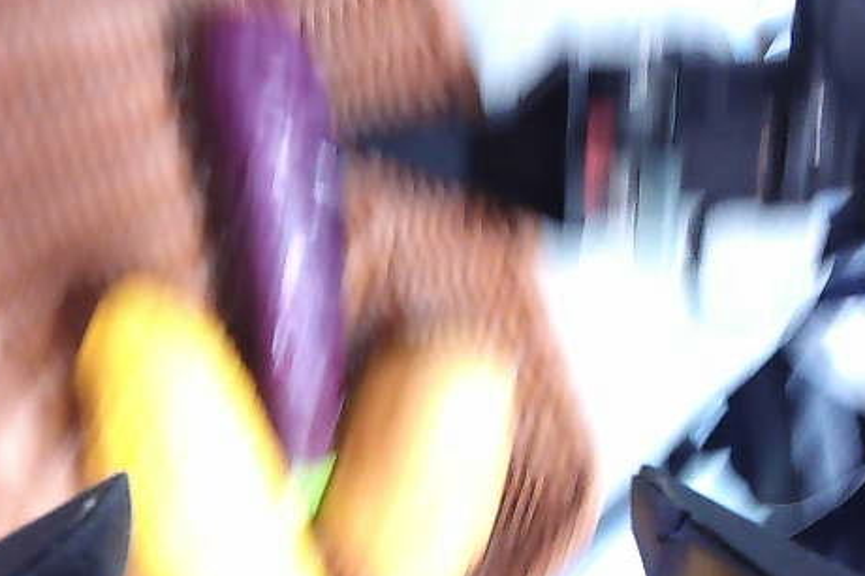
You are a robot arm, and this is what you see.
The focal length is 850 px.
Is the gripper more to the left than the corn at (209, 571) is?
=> no
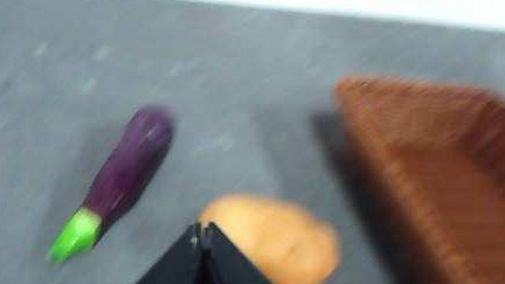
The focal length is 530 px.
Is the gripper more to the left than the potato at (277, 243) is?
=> yes
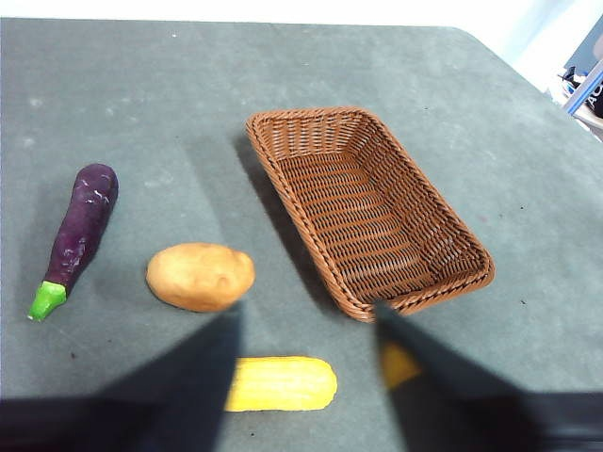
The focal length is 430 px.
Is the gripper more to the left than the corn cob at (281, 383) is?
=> no
